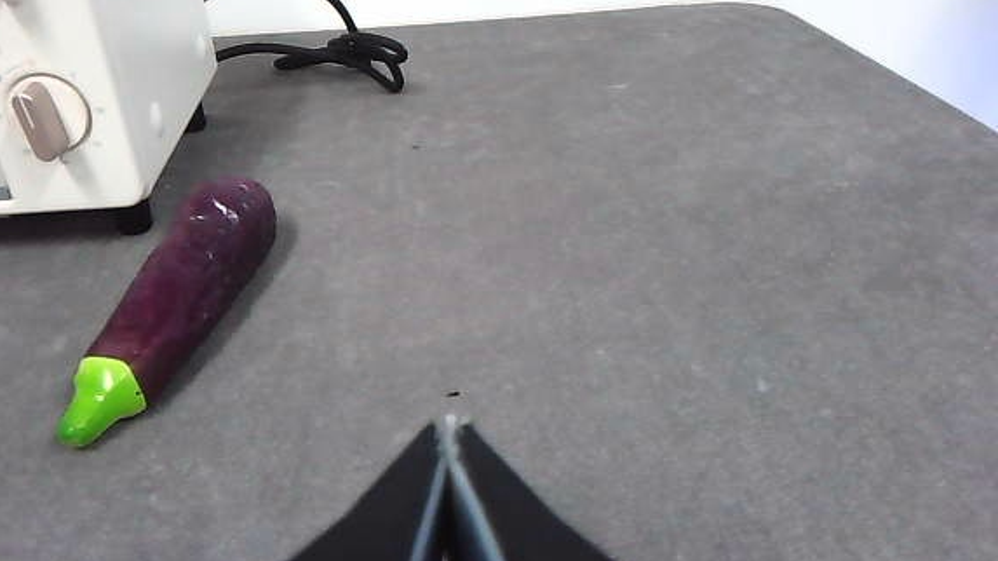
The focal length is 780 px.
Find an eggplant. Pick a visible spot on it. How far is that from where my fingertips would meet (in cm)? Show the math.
Where the fingertips would meet: pixel (454, 439), depth ≈ 13.4 cm
Eggplant: pixel (218, 239), depth ≈ 35.3 cm
Forward = object depth - fingertip depth = 35.3 - 13.4 = 21.9 cm
Right of the fingertips ≈ -10.6 cm
Down from the fingertips ≈ -4.8 cm
Total distance = √(forward² + right² + down²) = √(21.9² + (-10.6)² + (-4.8)²) = 24.8 cm
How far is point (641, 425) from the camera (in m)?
0.299
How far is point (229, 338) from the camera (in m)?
0.350
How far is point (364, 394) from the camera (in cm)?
31.7
